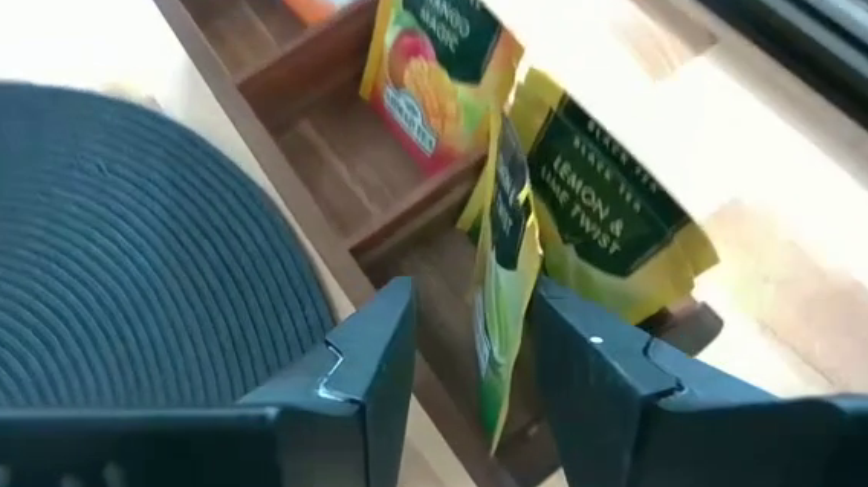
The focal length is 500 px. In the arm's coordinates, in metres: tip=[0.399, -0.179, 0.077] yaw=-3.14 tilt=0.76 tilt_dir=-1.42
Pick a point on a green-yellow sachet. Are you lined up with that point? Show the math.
Green-yellow sachet: at (505, 283)
Going straight down, the gripper lands at: (483, 314)
Offset right in the picture ~ 0.006 m
Offset up in the picture ~ 0.006 m
Picture right, in the arm's axes = (cos(yaw), sin(yaw)) = (cos(-3.14), sin(-3.14)) = (-1.000, -0.002)
Picture up, in the arm's axes = (-sin(yaw), cos(yaw)) = (0.002, -1.000)
Move = offset right * picture right + offset up * picture up = 0.006 * (-1.000, -0.002) + 0.006 * (0.002, -1.000) = (-0.006, -0.006) m
New position = tip + move = (0.399, -0.179) + (-0.006, -0.006) = (0.393, -0.185) m
Length of the move = sqrt((-0.006)**2 + (-0.006)**2) = 0.008 m
Lined up (within 0.02 m)? 0.008 < 0.02, so yes
